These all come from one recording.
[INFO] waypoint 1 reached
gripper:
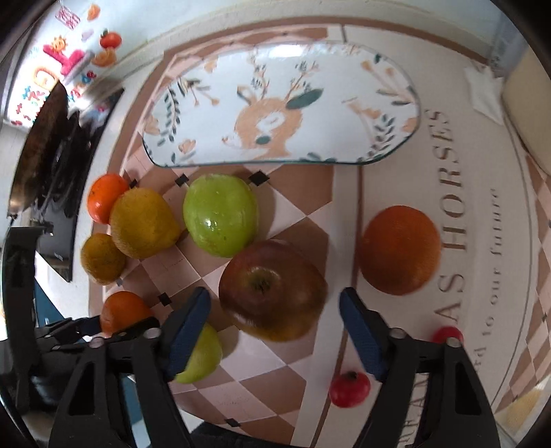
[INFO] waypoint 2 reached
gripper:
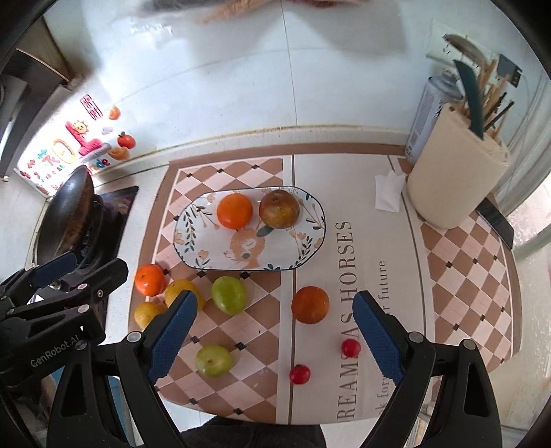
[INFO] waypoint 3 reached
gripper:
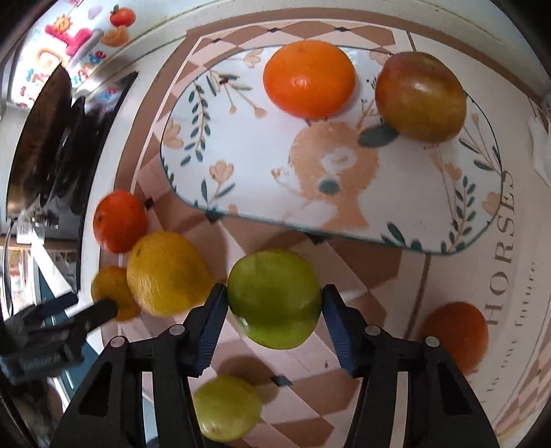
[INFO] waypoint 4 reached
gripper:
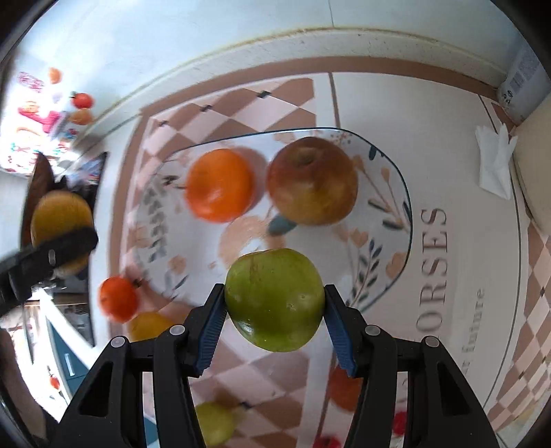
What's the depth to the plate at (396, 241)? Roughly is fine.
14 centimeters

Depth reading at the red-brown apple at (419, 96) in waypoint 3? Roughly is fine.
8 centimeters

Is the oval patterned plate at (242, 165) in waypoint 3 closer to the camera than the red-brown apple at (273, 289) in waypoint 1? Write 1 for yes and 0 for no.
0

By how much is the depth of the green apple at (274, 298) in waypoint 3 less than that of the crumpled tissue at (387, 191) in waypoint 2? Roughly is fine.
26 centimeters

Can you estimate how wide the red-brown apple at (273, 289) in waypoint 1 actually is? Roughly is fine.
6 centimeters

